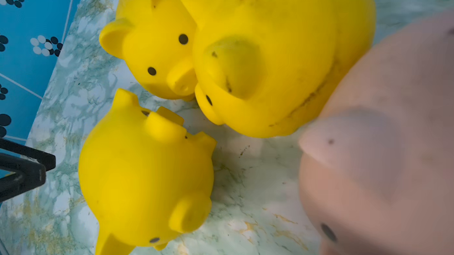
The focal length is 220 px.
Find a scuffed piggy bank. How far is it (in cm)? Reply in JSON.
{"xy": [145, 172], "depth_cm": 13.8}
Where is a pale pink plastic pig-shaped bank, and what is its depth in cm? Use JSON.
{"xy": [402, 175], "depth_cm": 6.3}
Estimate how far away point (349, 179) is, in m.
0.074
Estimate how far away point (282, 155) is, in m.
0.183
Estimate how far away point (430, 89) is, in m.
0.066
